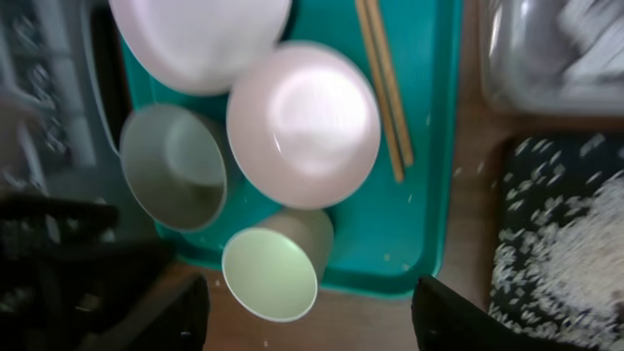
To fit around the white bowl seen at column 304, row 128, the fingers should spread 4.7 inches.
